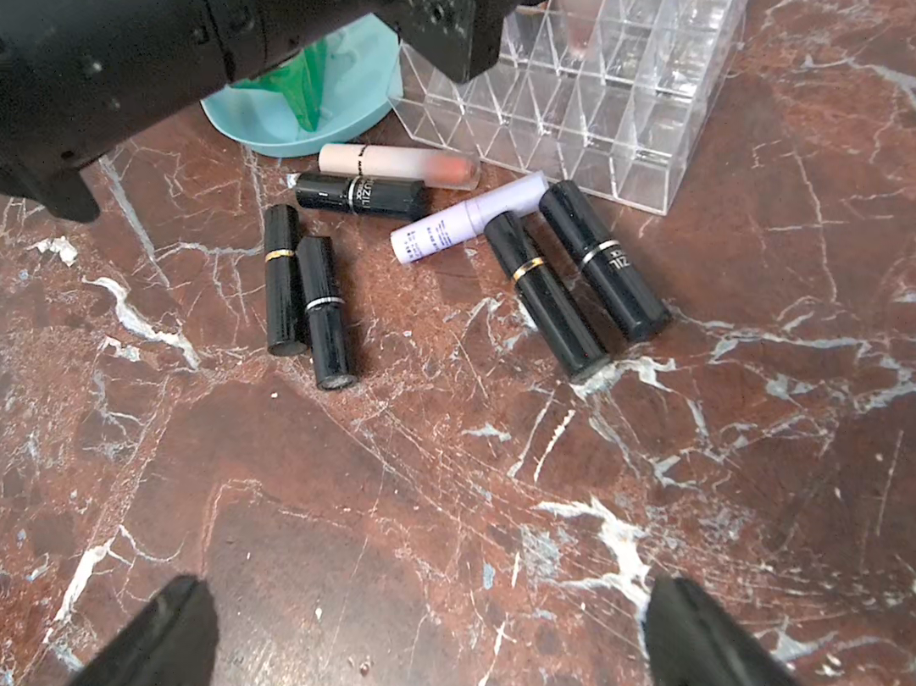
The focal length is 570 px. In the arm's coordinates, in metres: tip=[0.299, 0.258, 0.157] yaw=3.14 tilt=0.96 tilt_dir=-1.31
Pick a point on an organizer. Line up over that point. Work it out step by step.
Organizer: at (578, 105)
Going straight down, the gripper lands at: (565, 583)
Gap right in the image ≈ 0.029 m
Gap up in the image ≈ 0.198 m
Image right, in the arm's axes = (cos(yaw), sin(yaw)) = (cos(3.14), sin(3.14)) = (-1.000, 0.002)
Image up, in the arm's axes = (-sin(yaw), cos(yaw)) = (-0.002, -1.000)
Move = gap right * image right + gap up * image up = 0.029 * (-1.000, 0.002) + 0.198 * (-0.002, -1.000) = (-0.029, -0.198) m
New position = tip + move = (0.299, 0.258) + (-0.029, -0.198) = (0.270, 0.060) m
Length of the move = sqrt((-0.029)^2 + (-0.198)^2) = 0.200 m
Lined up before the move (within 0.02 m)? 0.200 >= 0.02, so no
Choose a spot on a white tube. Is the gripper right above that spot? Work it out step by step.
White tube: at (454, 224)
Going straight down, the gripper lands at: (565, 583)
Gap right in the image ≈ -0.036 m
Gap up in the image ≈ 0.146 m
Image right, in the arm's axes = (cos(yaw), sin(yaw)) = (cos(3.14), sin(3.14)) = (-1.000, 0.002)
Image up, in the arm's axes = (-sin(yaw), cos(yaw)) = (-0.002, -1.000)
Move = gap right * image right + gap up * image up = -0.036 * (-1.000, 0.002) + 0.146 * (-0.002, -1.000) = (0.036, -0.146) m
New position = tip + move = (0.299, 0.258) + (0.036, -0.146) = (0.335, 0.112) m
Length of the move = sqrt(0.036^2 + (-0.146)^2) = 0.150 m
Lined up (within 0.02 m)? 0.150 >= 0.02, so no
